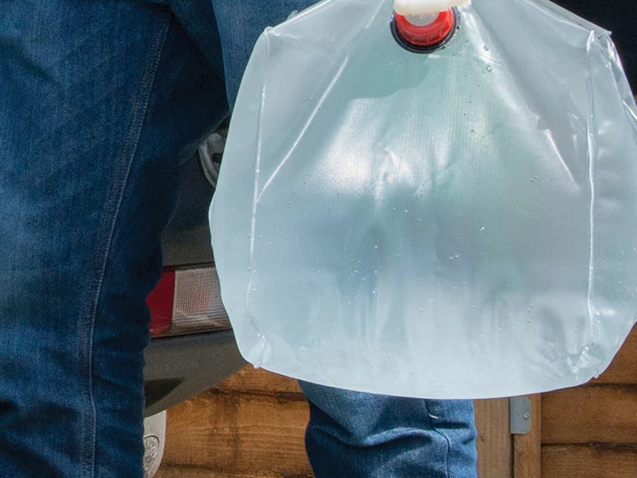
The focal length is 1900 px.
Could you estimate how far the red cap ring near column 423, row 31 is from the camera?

1.45 m

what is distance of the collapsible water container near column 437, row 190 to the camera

1.46 m

